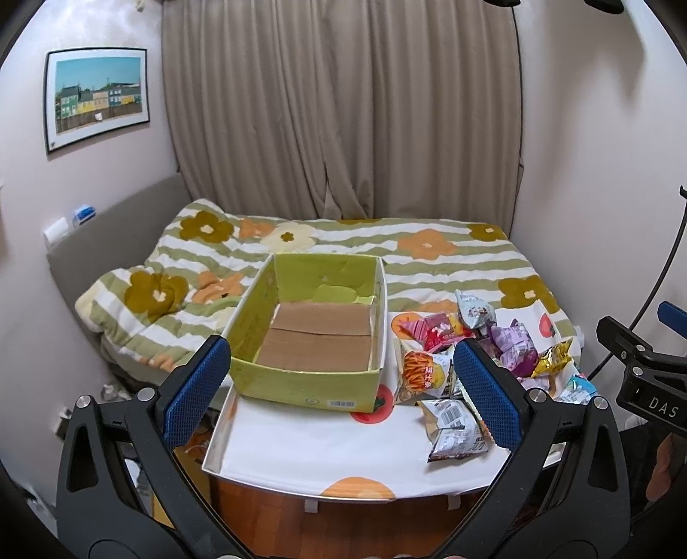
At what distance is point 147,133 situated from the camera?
3.644ft

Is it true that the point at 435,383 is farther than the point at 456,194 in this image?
No

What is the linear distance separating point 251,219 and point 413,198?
0.999 meters

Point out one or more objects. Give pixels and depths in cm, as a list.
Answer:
- green box [307,340]: 54.7 cm
- table [309,447]: 33.9 cm

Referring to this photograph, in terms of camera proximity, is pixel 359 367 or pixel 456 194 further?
pixel 456 194

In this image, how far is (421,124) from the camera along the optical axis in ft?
4.300

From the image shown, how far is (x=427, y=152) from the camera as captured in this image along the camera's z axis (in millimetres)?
1380

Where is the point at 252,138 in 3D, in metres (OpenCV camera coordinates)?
(-0.559, -0.768, 1.416)

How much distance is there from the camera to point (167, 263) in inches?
38.56

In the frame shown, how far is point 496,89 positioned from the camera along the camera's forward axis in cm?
114.0

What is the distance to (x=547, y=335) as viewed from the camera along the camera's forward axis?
491mm

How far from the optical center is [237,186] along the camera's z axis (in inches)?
61.43

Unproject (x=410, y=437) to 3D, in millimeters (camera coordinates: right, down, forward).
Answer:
(105, 273, 347)

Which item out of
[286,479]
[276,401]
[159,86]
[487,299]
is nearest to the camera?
[286,479]

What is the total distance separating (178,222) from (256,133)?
2.343ft

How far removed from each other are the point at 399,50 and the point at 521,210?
3.900ft

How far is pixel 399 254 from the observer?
4.041ft

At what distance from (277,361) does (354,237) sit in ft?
3.175
